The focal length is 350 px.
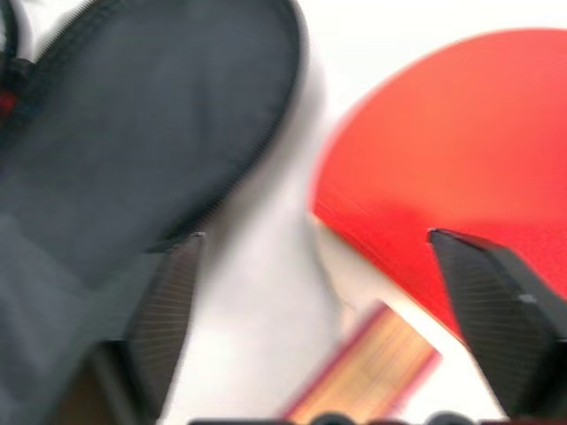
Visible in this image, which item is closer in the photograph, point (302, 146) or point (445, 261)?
point (445, 261)

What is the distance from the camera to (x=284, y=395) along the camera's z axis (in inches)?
5.57

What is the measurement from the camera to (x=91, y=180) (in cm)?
18.3

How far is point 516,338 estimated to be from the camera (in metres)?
0.068

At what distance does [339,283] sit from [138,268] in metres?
0.097

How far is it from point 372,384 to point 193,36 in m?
0.204

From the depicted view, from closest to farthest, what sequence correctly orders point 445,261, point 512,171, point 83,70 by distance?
1. point 445,261
2. point 512,171
3. point 83,70

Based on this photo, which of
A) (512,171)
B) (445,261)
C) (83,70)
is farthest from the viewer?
(83,70)

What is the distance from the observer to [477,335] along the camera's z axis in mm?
82

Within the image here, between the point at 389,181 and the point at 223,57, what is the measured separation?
0.116 m

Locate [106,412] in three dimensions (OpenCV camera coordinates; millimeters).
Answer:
(-30, 35, 60)

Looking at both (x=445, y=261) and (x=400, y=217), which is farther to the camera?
(x=400, y=217)

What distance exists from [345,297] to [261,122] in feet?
0.309

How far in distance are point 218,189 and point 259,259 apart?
0.039 meters

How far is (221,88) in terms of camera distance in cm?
18.9

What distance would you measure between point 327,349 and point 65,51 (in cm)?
23.0

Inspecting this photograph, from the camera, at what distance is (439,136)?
16.1cm

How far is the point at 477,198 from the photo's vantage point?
5.84 inches

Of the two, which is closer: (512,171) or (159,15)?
(512,171)

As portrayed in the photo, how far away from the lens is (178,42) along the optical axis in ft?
0.677

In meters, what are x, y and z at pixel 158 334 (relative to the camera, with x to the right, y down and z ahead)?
(-0.025, 0.025, 0.072)

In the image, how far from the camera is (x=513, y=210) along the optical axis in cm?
14.3

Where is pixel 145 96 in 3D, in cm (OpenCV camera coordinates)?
(-7.6, -6.6, 19.7)
